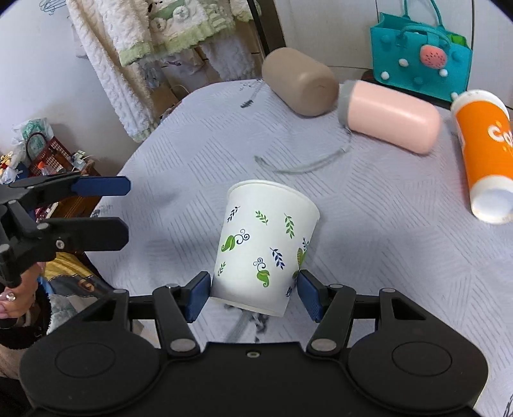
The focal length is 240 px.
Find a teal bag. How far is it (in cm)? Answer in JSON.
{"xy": [417, 57], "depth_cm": 39.7}
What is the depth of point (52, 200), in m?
0.15
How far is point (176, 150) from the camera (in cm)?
32.7
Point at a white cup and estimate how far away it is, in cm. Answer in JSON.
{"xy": [269, 220], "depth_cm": 13.2}
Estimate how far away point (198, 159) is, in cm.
29.8
